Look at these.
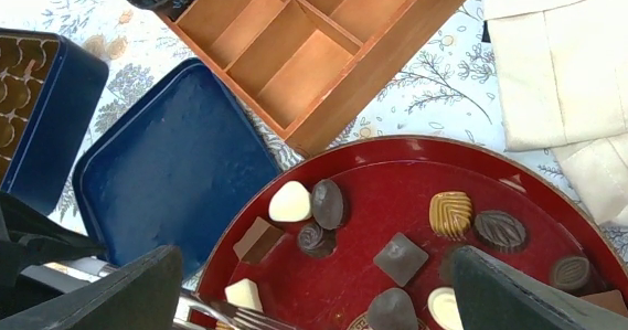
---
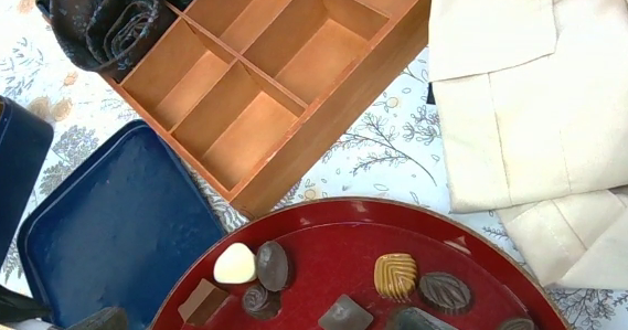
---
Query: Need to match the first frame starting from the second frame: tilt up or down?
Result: Down.
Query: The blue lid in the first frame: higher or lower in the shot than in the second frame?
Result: Higher.
